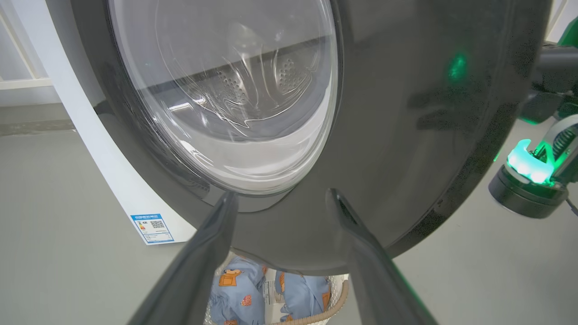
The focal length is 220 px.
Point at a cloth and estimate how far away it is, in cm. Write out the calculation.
Pixel: (304, 289)
Endpoints: (283, 296), (329, 289)
Apparent span = √((329 - 283)² + (296 - 289)²) = 47 px
True span ≈ 8.7 cm
Depth = focal length × true span / apparent span = 220 × 8.7 / 47 = 40.7 cm
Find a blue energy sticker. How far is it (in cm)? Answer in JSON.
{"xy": [149, 222], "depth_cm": 49.5}
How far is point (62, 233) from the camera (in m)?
0.581
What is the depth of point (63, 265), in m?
0.505
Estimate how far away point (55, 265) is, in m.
0.503
